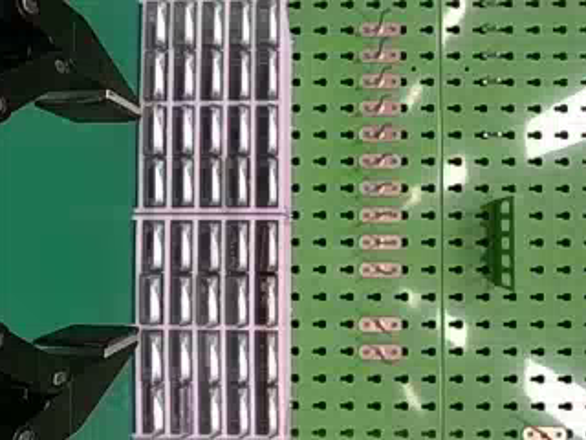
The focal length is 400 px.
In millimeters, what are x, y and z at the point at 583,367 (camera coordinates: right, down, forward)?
(526, 267, 680)

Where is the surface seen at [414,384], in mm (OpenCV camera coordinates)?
(221, 298, 702)

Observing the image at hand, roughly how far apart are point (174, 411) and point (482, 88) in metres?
0.752

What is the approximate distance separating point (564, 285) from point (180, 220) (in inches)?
26.68

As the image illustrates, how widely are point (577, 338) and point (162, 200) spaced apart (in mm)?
755

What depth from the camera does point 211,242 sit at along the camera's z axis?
58.1cm

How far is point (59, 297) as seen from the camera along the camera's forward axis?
45.2 cm

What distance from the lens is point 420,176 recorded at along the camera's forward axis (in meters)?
0.717

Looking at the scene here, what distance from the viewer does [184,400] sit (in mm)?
580

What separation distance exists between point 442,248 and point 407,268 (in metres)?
0.073

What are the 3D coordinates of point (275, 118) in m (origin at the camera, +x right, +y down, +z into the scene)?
(-0.025, -0.149, 0.584)

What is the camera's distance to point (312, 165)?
2.403 feet

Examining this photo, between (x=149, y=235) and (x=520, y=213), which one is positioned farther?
(x=520, y=213)

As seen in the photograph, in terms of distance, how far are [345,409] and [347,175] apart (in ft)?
1.403

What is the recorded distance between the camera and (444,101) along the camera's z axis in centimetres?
72.0

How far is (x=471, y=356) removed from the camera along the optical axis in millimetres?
697

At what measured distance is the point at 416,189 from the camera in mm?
717

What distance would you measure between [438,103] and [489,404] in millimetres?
558

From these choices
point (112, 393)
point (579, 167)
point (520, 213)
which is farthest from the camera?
point (579, 167)

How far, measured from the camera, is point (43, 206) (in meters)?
0.426

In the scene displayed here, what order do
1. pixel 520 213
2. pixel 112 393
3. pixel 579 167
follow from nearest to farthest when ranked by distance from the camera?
1. pixel 112 393
2. pixel 520 213
3. pixel 579 167

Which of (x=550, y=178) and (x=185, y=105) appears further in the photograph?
(x=550, y=178)

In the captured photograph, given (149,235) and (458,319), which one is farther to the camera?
(458,319)
